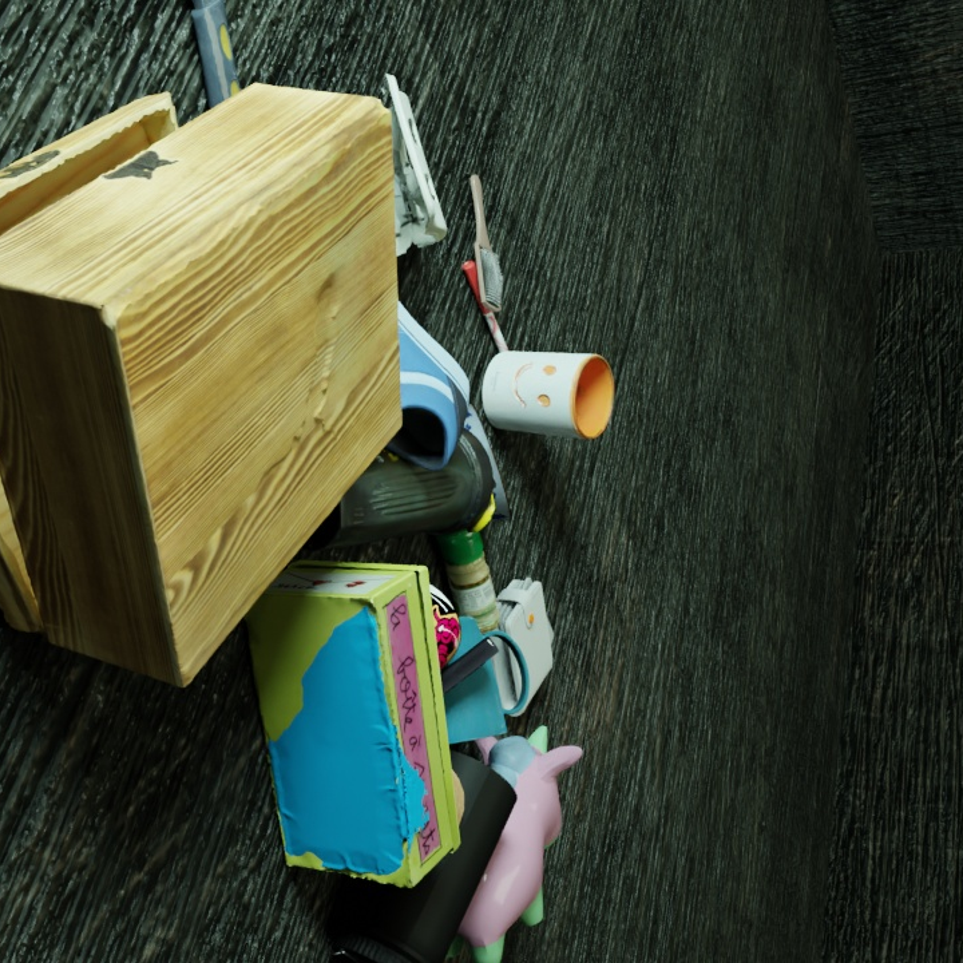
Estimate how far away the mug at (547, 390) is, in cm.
121.4
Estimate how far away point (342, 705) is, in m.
0.851
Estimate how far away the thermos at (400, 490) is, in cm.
97.9
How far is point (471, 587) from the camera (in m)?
1.118
